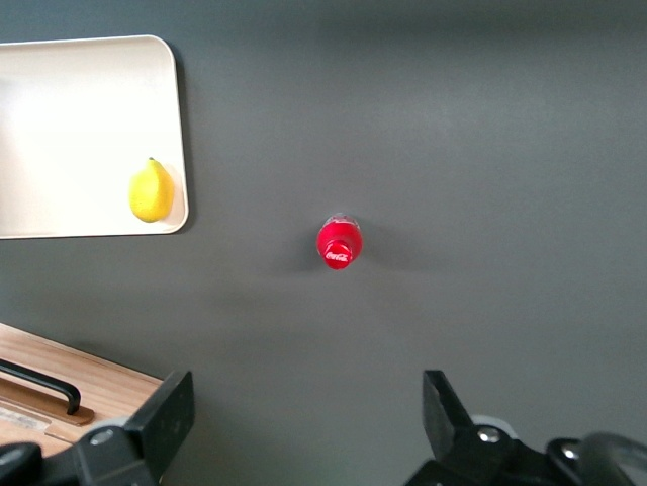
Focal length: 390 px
> If only the right half of the picture were blacked out, would the yellow lemon be mostly blacked out too?
no
> In a mirrored, selfie-style preview of this shot, which way from the small slim red coke bottle near (340,235) is the yellow lemon: left or right?
right
